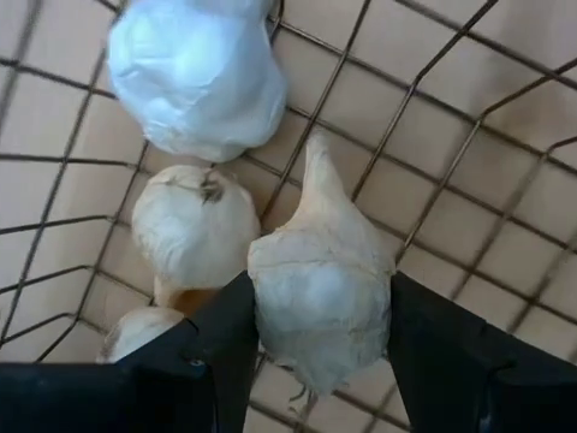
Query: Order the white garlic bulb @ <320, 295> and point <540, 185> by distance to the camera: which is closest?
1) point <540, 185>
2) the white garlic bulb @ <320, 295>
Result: 2
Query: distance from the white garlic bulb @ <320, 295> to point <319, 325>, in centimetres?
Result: 0.7 centimetres
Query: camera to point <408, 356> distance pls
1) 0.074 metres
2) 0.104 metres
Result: 1
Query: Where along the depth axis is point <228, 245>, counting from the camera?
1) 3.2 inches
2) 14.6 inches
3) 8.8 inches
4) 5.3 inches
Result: 4
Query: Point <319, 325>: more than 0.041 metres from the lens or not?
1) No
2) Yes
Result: 2
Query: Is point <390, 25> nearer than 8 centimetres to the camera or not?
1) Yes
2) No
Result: 2
